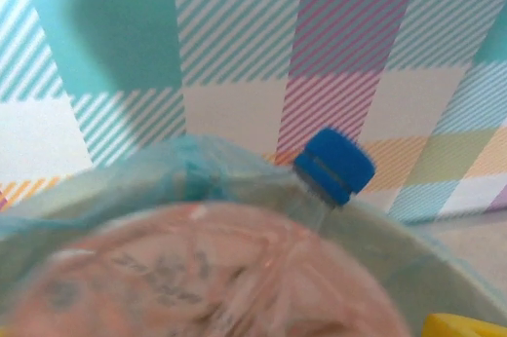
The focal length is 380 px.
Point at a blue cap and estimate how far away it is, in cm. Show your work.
Location: (334, 165)
Edge pixels: (308, 141), (359, 191)
Size in pixels = √((359 - 308)² + (191 - 141)²) = 71 px
True size ≈ 3.1 cm
Distance = focal length × true size / size in pixels = 380 × 3.1 / 71 = 16.6 cm
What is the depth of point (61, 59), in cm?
26.8
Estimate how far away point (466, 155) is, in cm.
46.1
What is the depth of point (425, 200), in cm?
52.1
